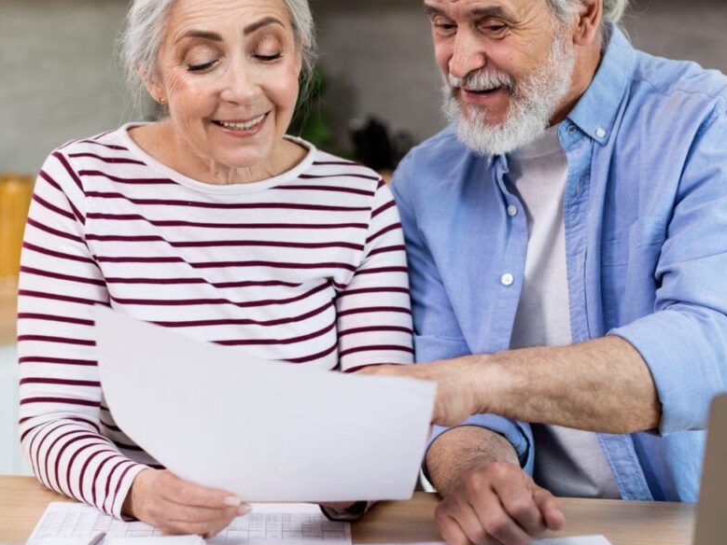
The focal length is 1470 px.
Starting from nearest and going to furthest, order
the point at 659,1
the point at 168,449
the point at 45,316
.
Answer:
the point at 168,449 → the point at 45,316 → the point at 659,1

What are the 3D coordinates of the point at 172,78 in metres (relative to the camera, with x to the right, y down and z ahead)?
(-0.22, -0.22, 1.65)

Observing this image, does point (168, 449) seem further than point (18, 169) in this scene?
No

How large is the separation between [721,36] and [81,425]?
2.17m

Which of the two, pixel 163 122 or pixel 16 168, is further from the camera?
pixel 16 168

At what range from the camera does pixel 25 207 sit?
318cm

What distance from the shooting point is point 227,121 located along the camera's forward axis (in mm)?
1636

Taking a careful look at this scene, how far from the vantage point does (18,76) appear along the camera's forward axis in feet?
11.1

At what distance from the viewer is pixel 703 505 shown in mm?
1121

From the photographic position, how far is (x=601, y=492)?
179 cm

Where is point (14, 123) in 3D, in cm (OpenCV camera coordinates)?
(-81, -35, 338)

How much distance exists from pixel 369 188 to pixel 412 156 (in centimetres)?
19

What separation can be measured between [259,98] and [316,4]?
2.33 metres

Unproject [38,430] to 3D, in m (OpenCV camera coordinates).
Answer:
(-0.35, 0.17, 1.57)

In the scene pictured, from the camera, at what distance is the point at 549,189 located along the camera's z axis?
72.1 inches

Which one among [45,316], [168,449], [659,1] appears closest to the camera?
[168,449]

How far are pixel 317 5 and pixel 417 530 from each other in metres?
2.66

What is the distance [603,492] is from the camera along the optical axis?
5.86 feet

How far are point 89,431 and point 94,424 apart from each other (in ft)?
0.14

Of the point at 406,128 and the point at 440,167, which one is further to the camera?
the point at 406,128

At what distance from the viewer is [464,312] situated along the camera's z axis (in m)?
1.80

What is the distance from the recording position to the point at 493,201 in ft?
5.99

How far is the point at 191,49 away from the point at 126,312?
0.31 m
